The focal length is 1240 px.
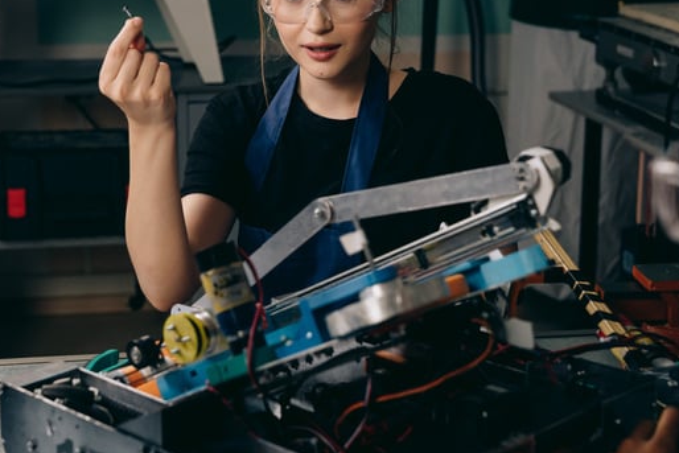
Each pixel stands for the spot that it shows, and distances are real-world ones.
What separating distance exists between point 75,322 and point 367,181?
2.54 meters

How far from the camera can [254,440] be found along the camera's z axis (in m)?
1.24

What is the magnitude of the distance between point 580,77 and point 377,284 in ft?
9.93

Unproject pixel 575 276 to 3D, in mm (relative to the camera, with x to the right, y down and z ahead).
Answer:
(343, 73, 1825)

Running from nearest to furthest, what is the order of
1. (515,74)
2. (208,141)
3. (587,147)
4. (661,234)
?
(208,141)
(661,234)
(587,147)
(515,74)

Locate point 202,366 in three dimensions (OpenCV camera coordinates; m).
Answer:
(-0.14, 0.15, 1.30)

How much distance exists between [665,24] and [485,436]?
2162 mm

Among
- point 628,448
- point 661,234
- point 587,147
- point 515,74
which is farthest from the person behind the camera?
point 515,74

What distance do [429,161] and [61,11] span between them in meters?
2.45

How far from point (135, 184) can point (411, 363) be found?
498 mm

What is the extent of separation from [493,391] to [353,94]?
2.69ft

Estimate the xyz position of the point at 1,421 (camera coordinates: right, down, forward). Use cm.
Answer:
(-38, 22, 138)

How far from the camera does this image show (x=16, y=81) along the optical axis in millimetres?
3755

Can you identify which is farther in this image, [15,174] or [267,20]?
[15,174]

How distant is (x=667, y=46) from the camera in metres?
3.06

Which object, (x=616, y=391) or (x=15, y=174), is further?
(x=15, y=174)

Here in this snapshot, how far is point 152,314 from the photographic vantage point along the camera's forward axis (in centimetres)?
434

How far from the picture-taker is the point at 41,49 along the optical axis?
4.18 meters

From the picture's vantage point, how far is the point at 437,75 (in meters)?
2.12

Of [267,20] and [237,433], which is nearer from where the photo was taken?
[237,433]

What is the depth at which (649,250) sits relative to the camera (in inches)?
106

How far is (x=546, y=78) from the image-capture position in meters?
4.11

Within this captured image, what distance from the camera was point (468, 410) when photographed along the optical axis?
1.28 m
